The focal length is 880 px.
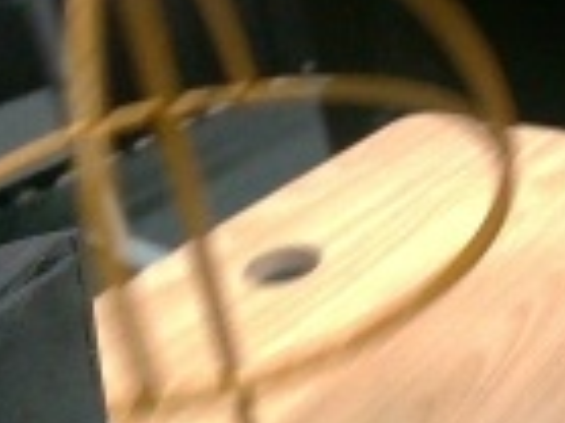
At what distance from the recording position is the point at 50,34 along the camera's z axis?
5.897 feet

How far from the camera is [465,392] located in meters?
0.415

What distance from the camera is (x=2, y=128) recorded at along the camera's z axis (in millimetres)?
1853

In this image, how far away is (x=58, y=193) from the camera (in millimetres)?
2320

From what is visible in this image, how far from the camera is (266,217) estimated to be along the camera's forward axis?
63.6cm

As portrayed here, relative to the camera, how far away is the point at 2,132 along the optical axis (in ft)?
6.085

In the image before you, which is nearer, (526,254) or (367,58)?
(526,254)

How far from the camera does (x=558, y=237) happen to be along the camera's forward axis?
0.526 metres

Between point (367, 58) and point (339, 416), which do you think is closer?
point (339, 416)

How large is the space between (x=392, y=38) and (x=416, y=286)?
46.02 inches

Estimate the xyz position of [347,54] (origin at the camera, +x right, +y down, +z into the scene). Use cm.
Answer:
(12.7, -29.1, 165.6)

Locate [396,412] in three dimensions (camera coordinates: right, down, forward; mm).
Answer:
(55, 96, 415)

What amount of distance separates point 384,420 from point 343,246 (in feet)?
0.592

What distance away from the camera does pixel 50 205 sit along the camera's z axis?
7.507 feet

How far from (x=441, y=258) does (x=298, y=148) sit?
1887 mm

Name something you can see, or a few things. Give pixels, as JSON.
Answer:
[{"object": "stand", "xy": [189, 160]}]

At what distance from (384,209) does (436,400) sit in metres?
0.216
